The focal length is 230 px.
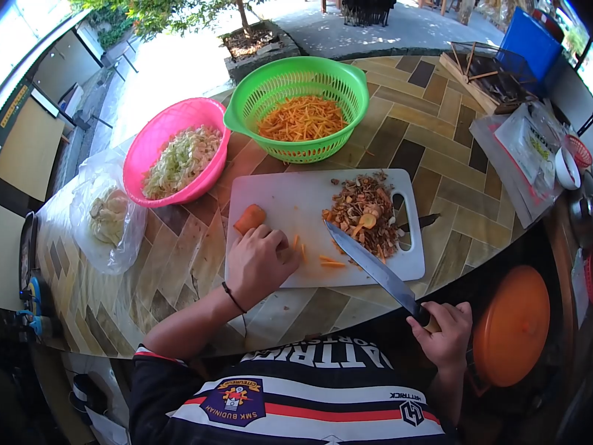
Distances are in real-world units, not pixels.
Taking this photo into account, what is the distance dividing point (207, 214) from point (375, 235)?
0.30 metres

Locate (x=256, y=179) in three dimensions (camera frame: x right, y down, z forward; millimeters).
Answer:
(-72, -78, 406)

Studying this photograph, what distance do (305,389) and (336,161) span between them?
371 millimetres

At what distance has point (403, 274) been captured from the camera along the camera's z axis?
33.0 centimetres

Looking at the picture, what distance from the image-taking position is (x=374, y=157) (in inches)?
16.14

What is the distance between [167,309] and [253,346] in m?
0.18

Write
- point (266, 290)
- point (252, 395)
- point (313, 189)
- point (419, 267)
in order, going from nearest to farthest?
point (252, 395) → point (266, 290) → point (419, 267) → point (313, 189)

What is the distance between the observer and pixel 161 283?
0.37m

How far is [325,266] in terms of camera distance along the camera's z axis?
0.35 metres

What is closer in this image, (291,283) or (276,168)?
(291,283)

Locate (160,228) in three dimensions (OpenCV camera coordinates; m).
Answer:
(-0.277, 0.014, 0.407)

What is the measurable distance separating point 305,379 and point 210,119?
49.7 centimetres

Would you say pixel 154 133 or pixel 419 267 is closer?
pixel 419 267

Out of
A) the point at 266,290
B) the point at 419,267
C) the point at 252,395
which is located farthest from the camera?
the point at 419,267

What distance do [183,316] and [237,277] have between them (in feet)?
0.33

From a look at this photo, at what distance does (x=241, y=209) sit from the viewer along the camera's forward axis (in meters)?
0.40

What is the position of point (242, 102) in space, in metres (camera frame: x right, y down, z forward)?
(-0.094, -0.210, 0.351)

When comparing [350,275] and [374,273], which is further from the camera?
[350,275]

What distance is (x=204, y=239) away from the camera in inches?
15.50

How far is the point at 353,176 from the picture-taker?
1.295 ft

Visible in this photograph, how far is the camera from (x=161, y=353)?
0.24 metres

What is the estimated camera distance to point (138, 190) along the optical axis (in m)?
0.38

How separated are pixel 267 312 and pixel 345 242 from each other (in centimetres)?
18.7
